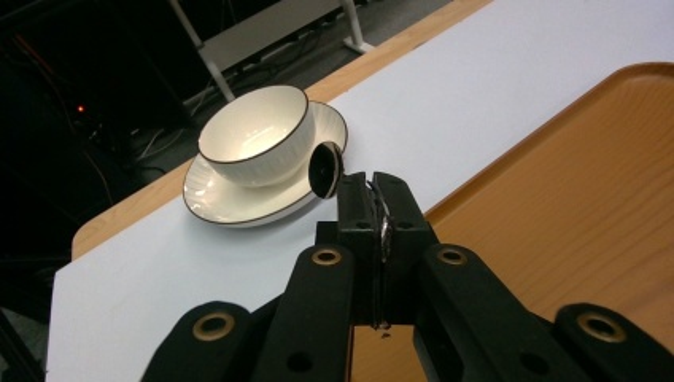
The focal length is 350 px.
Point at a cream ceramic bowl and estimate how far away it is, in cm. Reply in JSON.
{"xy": [256, 139], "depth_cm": 37.5}
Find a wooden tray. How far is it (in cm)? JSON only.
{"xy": [563, 214], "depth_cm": 24.7}
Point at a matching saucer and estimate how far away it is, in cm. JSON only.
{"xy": [231, 204], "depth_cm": 35.3}
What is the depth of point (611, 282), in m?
0.209
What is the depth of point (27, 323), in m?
1.234
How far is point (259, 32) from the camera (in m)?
1.608
